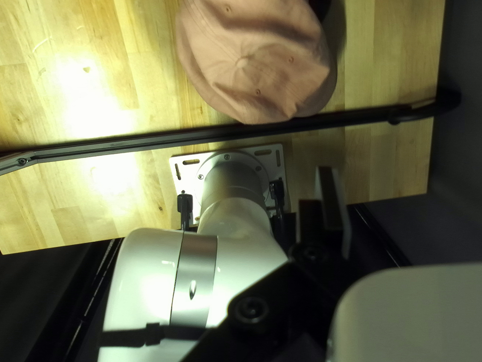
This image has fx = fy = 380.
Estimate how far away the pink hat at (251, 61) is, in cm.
47.1
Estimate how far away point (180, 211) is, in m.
0.66
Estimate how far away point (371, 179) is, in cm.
69.7
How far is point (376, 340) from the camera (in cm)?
6.5
